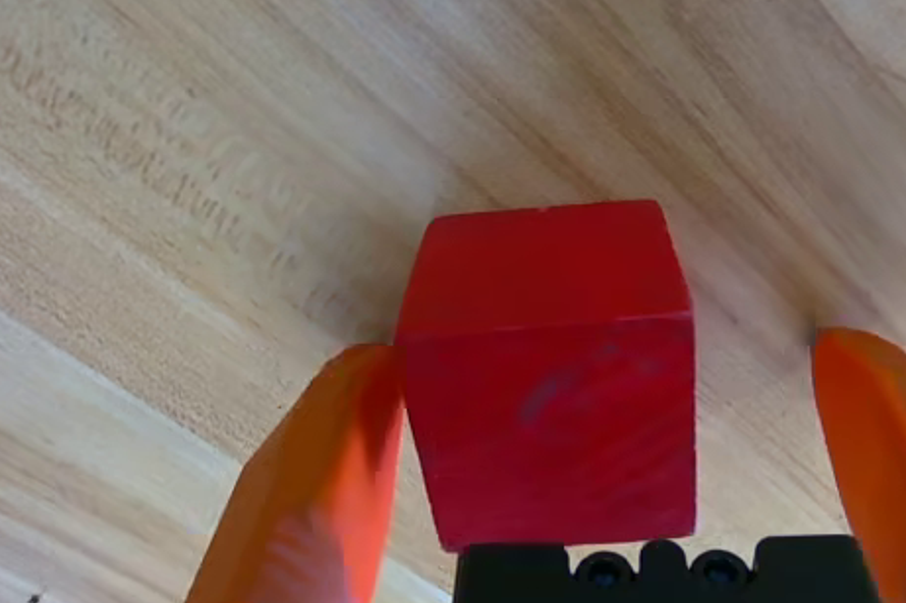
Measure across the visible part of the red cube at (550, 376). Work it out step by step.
Actual span ≈ 3.9 cm
Endpoints: (402, 387), (695, 367)
Apparent span = √((695 - 402)² + (387 - 367)²) = 294 px
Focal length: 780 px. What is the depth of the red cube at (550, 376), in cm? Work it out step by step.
Depth = focal length · actual span / apparent span = 780 · 3.9 / 294 = 10.3 cm
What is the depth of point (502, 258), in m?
0.118
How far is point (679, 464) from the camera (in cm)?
11.1
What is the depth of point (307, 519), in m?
0.097
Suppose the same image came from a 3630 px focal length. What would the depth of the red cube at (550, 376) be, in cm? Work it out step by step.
Depth = focal length · actual span / apparent span = 3630 · 3.9 / 294 = 48.2 cm
